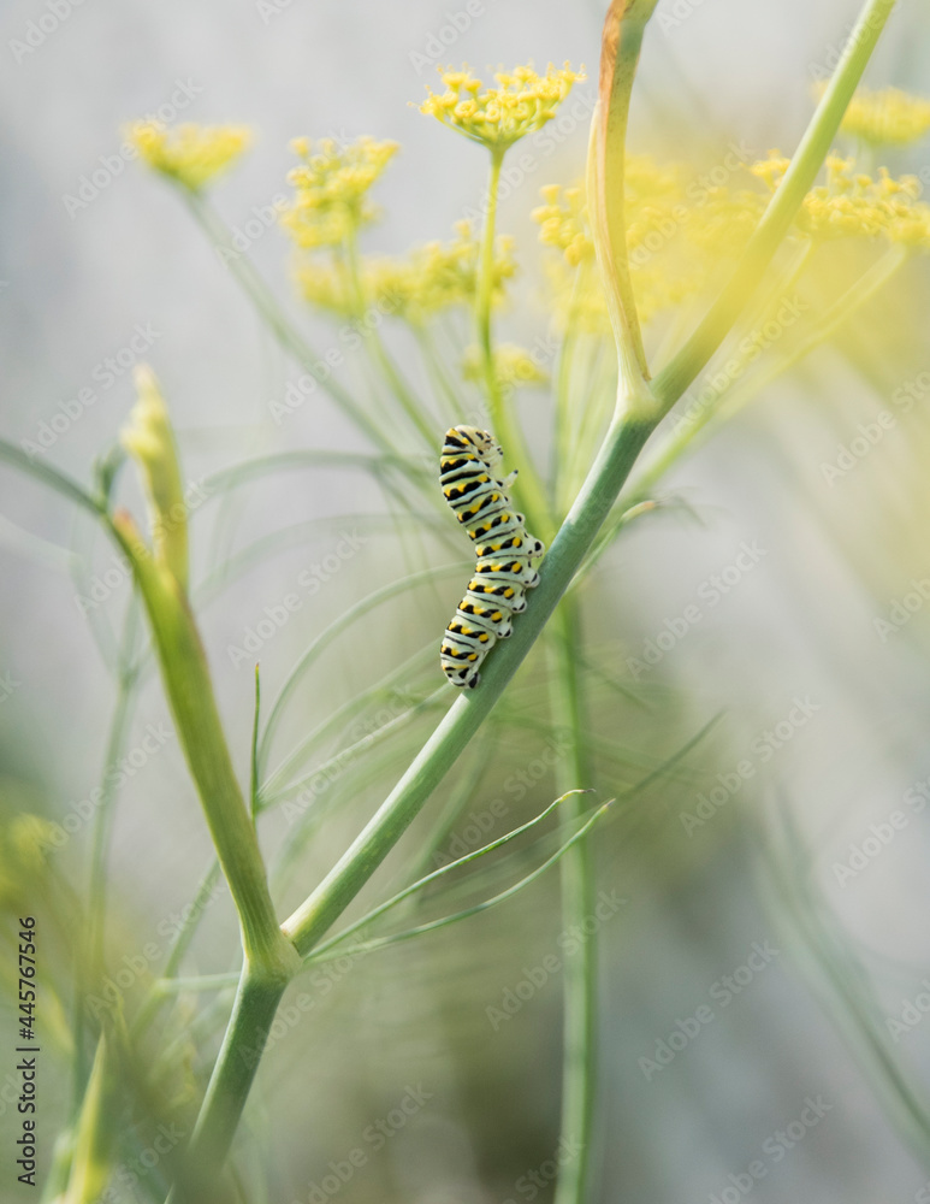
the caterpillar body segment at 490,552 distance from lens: 18cm
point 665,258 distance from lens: 22cm
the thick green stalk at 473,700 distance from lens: 15cm
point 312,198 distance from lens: 22cm
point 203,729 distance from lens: 12cm
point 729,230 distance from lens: 20cm
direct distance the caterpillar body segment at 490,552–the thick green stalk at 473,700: 4cm
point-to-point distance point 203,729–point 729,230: 12cm
